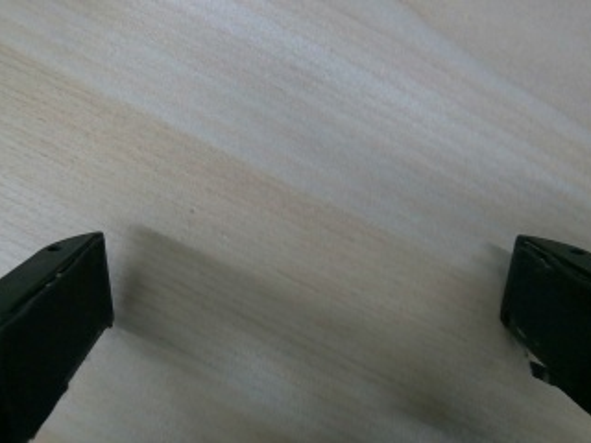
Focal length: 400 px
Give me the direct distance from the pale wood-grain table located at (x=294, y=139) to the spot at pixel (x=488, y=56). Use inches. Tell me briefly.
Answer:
Roughly 2.1 in in a straight line.
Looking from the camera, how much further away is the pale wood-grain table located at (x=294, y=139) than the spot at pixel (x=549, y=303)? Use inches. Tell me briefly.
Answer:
About 0.9 in further away.
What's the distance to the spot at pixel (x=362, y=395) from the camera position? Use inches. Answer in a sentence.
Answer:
The camera is 4.0 in from the spot at pixel (x=362, y=395).
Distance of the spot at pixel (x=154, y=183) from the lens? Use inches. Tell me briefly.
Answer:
About 3.9 in.
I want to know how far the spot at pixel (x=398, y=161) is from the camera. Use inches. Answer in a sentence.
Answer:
I'd say 4.0 in.
